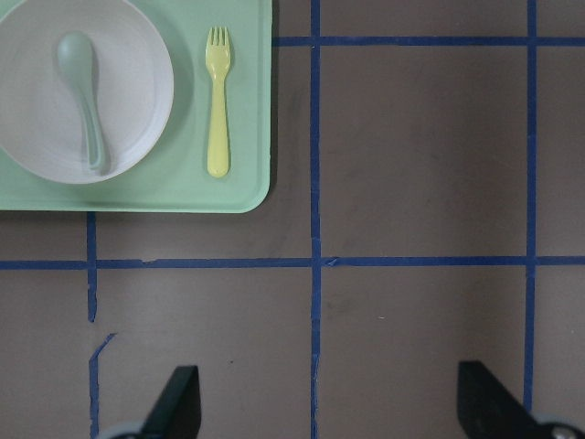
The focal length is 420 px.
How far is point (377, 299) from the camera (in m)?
0.47
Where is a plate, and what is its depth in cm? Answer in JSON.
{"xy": [41, 134], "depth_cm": 45.0}
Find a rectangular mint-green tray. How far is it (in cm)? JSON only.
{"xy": [171, 180], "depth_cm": 45.7}
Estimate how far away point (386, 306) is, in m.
0.47
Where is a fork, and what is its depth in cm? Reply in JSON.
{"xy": [218, 57], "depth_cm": 44.5}
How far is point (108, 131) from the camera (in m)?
0.45
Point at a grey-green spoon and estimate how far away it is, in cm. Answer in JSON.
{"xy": [74, 49], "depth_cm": 44.1}
